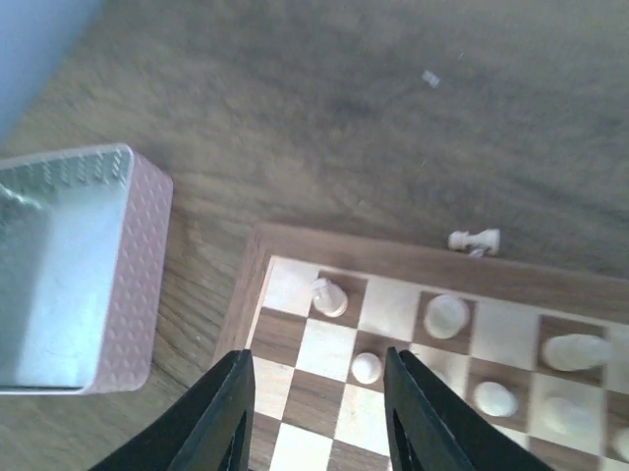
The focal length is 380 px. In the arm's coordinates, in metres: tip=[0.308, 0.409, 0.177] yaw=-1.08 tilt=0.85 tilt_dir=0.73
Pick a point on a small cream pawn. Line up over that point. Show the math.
Small cream pawn: at (366, 365)
Spot straight below the gripper: (379, 382)
Gap right in the picture ≈ -0.007 m
Gap up in the picture ≈ 0.008 m
Picture right, in the arm's axes = (cos(yaw), sin(yaw)) = (cos(-1.08), sin(-1.08)) = (0.471, -0.882)
Picture up, in the arm's axes = (-sin(yaw), cos(yaw)) = (0.882, 0.471)
Move = gap right × picture right + gap up × picture up = -0.007 × (0.471, -0.882) + 0.008 × (0.882, 0.471) = (0.004, 0.010) m
Goal = tip + move = (0.308, 0.409) + (0.004, 0.010) = (0.312, 0.419) m
Length of the move = √(0.004² + 0.010²) = 0.011 m
Lined up before the move (within 0.02 m)? 0.011 < 0.02, so yes
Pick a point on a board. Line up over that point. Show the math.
Board: at (317, 419)
Spot straight below the gripper: (379, 382)
Gap right in the picture ≈ -0.035 m
Gap up in the picture ≈ -0.020 m
Picture right, in the arm's axes = (cos(yaw), sin(yaw)) = (cos(-1.08), sin(-1.08)) = (0.471, -0.882)
Picture up, in the arm's axes = (-sin(yaw), cos(yaw)) = (0.882, 0.471)
Move = gap right × picture right + gap up × picture up = -0.035 × (0.471, -0.882) + (-0.020) × (0.882, 0.471) = (-0.034, 0.021) m
Goal = tip + move = (0.308, 0.409) + (-0.034, 0.021) = (0.274, 0.430) m
Length of the move = √((-0.034)² + 0.021²) = 0.040 m
Lined up before the move (within 0.02 m)? 0.040 ≥ 0.02, so no
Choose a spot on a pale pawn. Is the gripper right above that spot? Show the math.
Pale pawn: at (446, 318)
Spot straight below the gripper: (379, 382)
Gap right in the picture ≈ 0.036 m
Gap up in the picture ≈ 0.024 m
Picture right, in the arm's axes = (cos(yaw), sin(yaw)) = (cos(-1.08), sin(-1.08)) = (0.471, -0.882)
Picture up, in the arm's axes = (-sin(yaw), cos(yaw)) = (0.882, 0.471)
Move = gap right × picture right + gap up × picture up = 0.036 × (0.471, -0.882) + 0.024 × (0.882, 0.471) = (0.038, -0.020) m
Goal = tip + move = (0.308, 0.409) + (0.038, -0.020) = (0.346, 0.389) m
Length of the move = √(0.038² + (-0.020)²) = 0.043 m
Lined up (within 0.02 m)? 0.043 ≥ 0.02, so no
